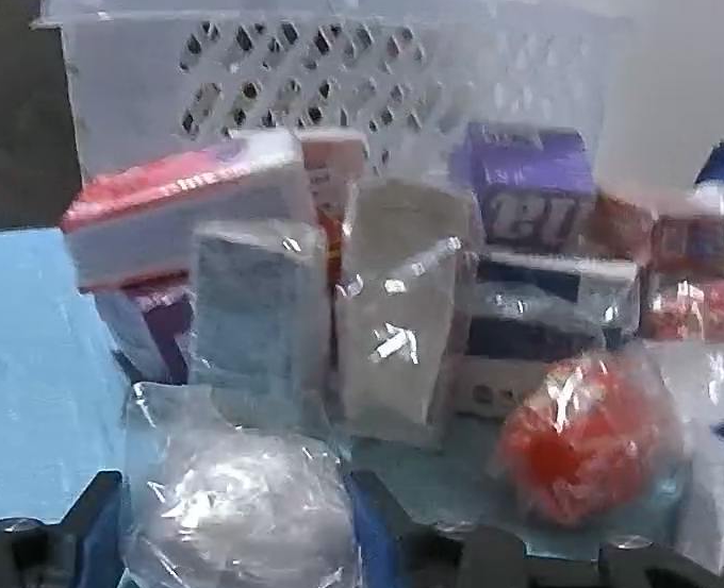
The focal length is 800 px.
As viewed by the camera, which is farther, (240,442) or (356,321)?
(356,321)

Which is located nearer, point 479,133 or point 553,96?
point 479,133

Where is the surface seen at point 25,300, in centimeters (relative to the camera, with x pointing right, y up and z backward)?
(-14.1, -0.2, -31.3)

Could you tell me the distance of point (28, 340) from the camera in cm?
27.4

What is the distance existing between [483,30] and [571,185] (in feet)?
0.243

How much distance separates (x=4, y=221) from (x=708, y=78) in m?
2.305

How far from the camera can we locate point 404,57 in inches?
12.42

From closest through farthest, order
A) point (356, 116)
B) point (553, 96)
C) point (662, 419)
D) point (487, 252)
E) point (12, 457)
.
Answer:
point (662, 419) → point (12, 457) → point (487, 252) → point (356, 116) → point (553, 96)

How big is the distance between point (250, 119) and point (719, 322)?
190 mm

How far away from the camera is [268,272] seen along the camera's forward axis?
0.569 feet

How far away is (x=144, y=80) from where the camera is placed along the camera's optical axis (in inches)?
11.09

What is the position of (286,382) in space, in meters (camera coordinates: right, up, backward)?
(-0.017, -0.020, -0.178)

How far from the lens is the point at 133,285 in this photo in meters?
0.226

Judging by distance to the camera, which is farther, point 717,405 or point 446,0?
point 446,0

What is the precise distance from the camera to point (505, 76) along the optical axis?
339 millimetres

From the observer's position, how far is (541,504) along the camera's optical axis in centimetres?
17.3

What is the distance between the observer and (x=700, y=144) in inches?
37.53

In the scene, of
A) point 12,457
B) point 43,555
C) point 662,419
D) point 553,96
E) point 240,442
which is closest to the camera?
point 43,555

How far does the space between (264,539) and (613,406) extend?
0.300ft

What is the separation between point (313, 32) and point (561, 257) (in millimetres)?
131

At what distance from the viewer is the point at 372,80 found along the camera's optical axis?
1.033ft

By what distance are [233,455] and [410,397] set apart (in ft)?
0.183

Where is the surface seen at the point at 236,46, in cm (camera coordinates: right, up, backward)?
(-4.5, 9.3, -28.5)
